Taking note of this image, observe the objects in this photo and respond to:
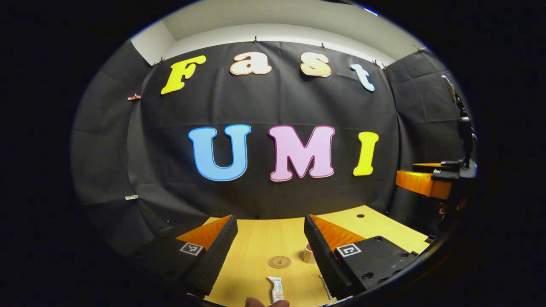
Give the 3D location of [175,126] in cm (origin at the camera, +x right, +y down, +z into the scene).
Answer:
(-54.4, -20.1, 60.6)

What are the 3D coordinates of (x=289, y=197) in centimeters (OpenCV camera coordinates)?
(9.2, 24.8, 73.0)

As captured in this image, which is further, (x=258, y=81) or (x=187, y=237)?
(x=258, y=81)

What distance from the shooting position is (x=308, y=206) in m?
0.749

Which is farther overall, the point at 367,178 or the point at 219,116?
the point at 367,178

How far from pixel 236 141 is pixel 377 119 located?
0.901m

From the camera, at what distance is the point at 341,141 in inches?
27.25

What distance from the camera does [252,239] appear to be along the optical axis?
559 mm

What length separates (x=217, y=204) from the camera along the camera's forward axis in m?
0.703

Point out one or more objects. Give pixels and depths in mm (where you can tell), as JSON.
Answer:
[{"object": "toothpaste", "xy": [277, 289]}, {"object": "tabletop", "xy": [259, 238], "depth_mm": 567}, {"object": "cup", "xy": [307, 253], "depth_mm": 359}, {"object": "coaster", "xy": [279, 262], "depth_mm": 393}]

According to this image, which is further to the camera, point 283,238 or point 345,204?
point 345,204

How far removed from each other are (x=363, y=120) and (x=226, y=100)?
2.656ft

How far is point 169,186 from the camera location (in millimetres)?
622

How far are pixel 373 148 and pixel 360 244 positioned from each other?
873 millimetres

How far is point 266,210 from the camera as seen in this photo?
73.9cm

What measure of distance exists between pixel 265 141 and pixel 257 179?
0.225m

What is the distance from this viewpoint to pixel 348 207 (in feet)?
2.524

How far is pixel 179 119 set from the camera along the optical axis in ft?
1.984
